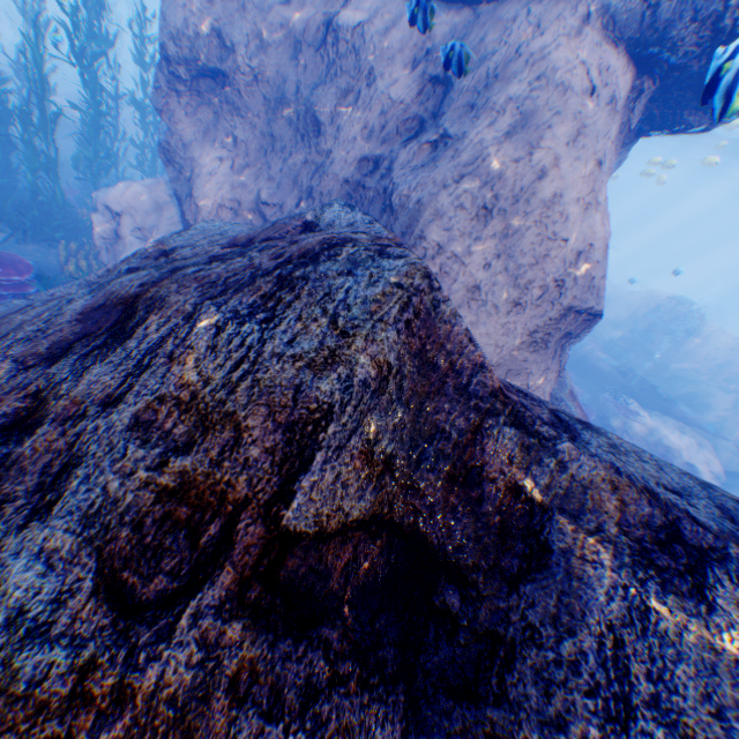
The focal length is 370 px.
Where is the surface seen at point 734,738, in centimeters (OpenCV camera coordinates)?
(126, 128, 128)

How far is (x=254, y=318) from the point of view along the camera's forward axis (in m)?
2.05

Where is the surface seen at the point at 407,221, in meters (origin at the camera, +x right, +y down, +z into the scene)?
(0.56, -2.23, 5.55)

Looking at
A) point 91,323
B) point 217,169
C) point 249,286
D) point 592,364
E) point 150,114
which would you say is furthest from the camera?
point 592,364

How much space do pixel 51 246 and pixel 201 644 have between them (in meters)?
11.7

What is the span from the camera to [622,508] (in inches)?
73.5

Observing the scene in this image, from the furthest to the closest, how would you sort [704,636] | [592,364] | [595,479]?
[592,364], [595,479], [704,636]

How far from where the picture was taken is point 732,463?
13.6 metres

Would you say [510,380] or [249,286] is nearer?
[249,286]

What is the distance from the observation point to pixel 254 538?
1.60m

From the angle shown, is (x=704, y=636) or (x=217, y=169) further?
(x=217, y=169)

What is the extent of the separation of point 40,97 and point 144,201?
3.31 metres

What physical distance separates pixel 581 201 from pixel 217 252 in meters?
5.08

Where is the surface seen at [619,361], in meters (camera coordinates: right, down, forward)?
(12.21, -0.37, 18.05)

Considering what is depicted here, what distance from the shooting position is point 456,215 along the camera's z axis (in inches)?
209

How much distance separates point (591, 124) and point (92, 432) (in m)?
6.80

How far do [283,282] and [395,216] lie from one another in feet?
13.3

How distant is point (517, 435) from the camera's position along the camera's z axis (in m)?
2.14

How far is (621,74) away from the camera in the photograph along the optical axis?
543 cm

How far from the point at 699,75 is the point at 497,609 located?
8.02 m

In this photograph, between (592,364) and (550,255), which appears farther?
(592,364)

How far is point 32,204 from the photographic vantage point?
378 inches

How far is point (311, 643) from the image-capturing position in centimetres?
162
